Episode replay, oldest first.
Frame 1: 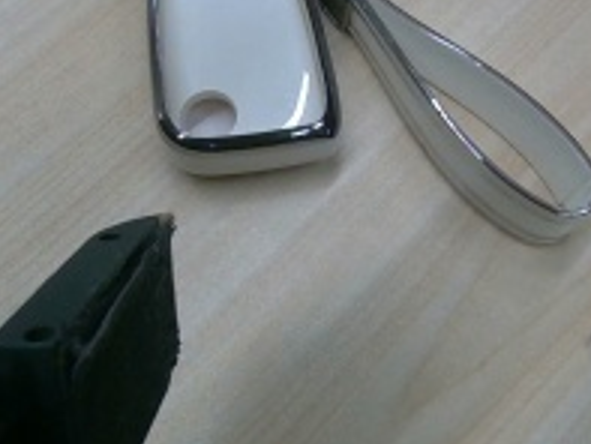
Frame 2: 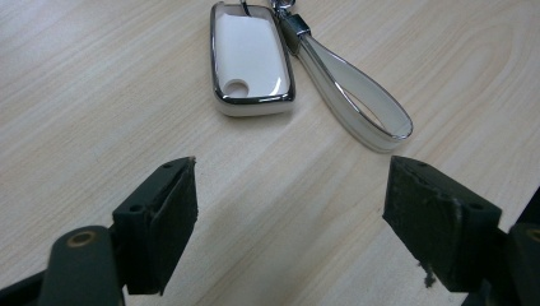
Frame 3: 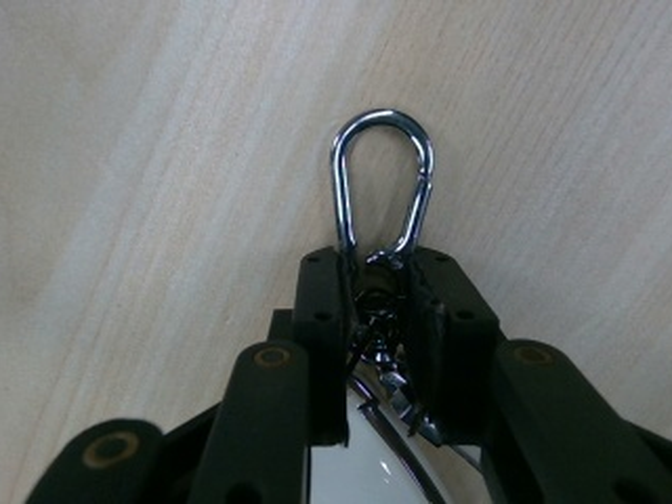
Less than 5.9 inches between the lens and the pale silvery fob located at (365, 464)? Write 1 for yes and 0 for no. 1
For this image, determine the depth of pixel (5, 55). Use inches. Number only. 3.8
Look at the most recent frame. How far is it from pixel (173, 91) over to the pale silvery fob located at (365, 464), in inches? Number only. 3.5
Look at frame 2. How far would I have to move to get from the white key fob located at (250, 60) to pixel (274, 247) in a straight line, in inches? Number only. 3.6
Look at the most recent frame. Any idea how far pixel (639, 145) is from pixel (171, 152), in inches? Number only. 4.1
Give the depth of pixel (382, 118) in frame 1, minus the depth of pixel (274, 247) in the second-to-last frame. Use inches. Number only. 1.3
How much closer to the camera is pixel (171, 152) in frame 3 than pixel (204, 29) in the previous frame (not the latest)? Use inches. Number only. 2.4
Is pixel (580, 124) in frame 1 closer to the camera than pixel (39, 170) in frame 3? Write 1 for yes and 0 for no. 0
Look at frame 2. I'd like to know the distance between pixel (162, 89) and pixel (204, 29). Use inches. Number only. 1.8
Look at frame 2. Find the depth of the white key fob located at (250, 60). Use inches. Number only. 5.5
